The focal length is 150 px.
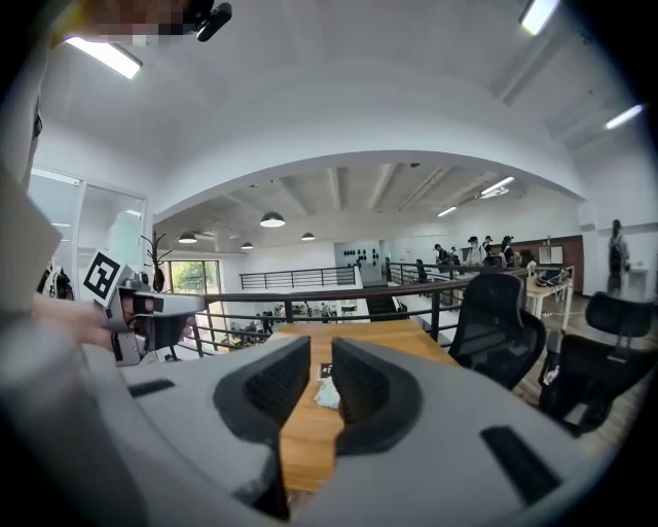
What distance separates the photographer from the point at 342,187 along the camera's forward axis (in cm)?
475.2

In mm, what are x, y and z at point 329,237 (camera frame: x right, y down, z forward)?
(361, -1046, 6483)

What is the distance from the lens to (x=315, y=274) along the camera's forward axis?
21.926 ft

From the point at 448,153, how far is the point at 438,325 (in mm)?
1643

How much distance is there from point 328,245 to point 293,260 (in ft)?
5.48

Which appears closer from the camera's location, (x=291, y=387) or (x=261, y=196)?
(x=291, y=387)

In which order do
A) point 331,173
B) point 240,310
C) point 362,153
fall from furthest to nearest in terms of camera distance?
point 240,310, point 331,173, point 362,153

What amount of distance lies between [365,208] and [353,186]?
1.80 metres

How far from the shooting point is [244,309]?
5.91 metres

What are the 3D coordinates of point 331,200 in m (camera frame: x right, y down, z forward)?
(0.391, -2.270, 5.456)

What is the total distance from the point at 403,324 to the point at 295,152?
170.2 centimetres

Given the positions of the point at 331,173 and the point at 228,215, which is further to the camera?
the point at 228,215

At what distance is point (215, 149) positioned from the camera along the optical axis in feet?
4.56

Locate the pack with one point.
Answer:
[327,393]

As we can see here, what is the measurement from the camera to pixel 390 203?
556.5cm

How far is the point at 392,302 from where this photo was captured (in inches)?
211.13

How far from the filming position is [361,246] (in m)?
6.73

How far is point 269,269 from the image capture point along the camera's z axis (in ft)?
22.40
